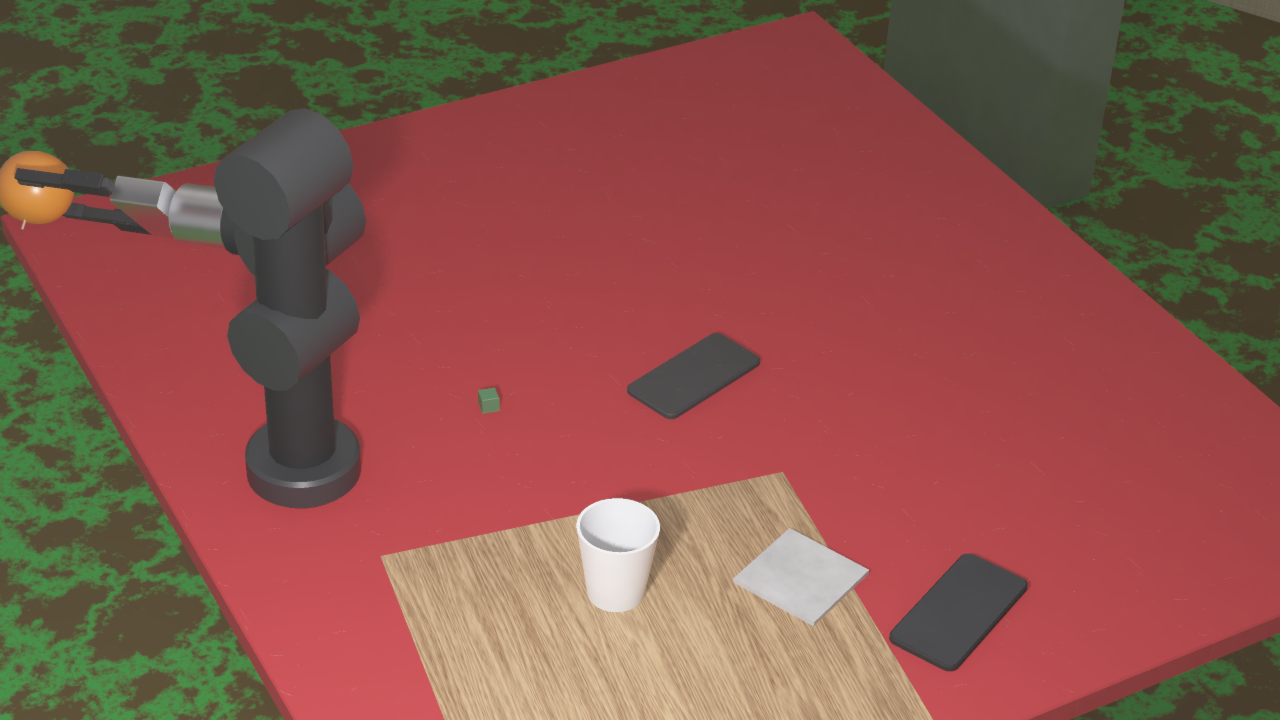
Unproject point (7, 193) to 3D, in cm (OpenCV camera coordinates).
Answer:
(-63.8, -16.8, 238.9)

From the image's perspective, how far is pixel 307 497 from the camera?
2.375m

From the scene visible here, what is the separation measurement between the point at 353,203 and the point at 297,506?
31.2 centimetres

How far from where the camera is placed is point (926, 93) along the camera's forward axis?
4167 mm

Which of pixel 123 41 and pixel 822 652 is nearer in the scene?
pixel 822 652

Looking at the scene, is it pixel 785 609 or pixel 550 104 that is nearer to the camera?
pixel 785 609

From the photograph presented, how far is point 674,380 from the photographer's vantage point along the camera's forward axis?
255.9cm

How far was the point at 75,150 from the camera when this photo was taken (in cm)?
401.6

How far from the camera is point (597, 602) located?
228.4 centimetres

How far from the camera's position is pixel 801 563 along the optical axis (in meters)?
2.340

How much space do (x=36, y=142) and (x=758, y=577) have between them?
213.8 cm

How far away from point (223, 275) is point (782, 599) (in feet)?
2.626

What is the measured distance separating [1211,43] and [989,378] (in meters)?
2.058

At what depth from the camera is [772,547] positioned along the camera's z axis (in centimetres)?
235.7

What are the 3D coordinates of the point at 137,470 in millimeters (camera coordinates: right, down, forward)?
(-715, 157, 3373)

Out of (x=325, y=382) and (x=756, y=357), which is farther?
(x=756, y=357)

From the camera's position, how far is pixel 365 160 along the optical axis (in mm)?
2893
